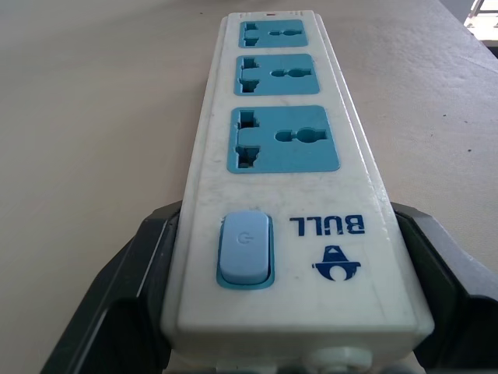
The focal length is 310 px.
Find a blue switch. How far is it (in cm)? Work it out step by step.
Location: (246, 250)
Edges: (245, 209), (245, 288)
Span in the image = 288 − 209 = 79 px
True span ≈ 1.8 cm
Distance = focal length × true span ÷ span in the image = 310 × 1.8 ÷ 79 = 7.1 cm
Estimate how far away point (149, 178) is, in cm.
13.9
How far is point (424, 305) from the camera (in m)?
0.063
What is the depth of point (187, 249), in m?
0.073
